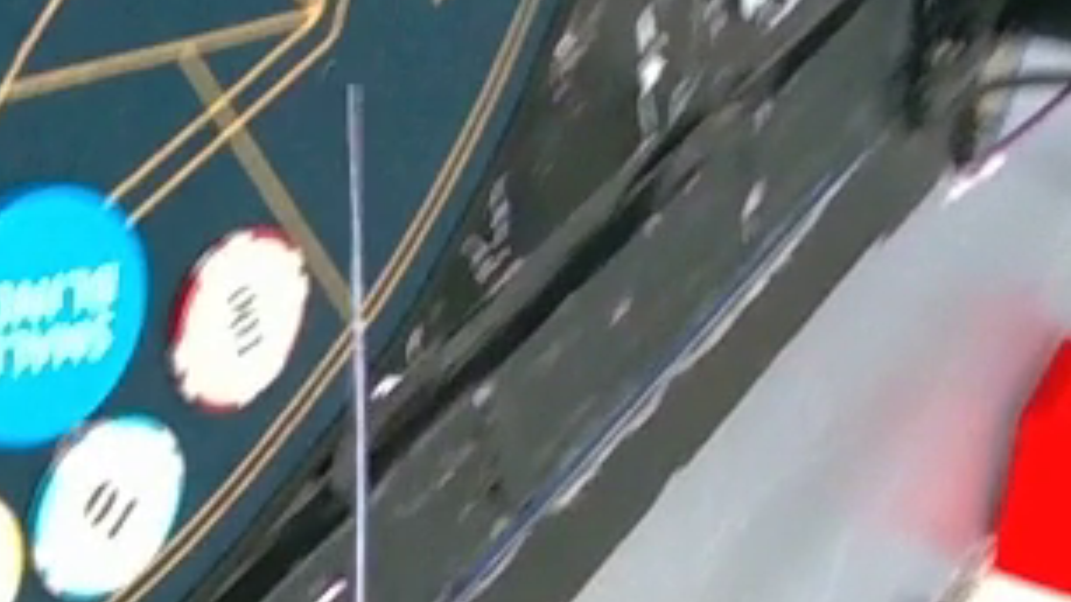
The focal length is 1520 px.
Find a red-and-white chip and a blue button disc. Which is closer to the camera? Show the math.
Red-and-white chip: at (246, 288), depth ≈ 33.3 cm
Blue button disc: at (40, 285), depth ≈ 28.3 cm
Compare the depths: 28.3 < 33.3
Closer to the camera: blue button disc
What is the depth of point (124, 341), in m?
0.31
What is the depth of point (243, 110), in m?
0.32
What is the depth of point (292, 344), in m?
0.36
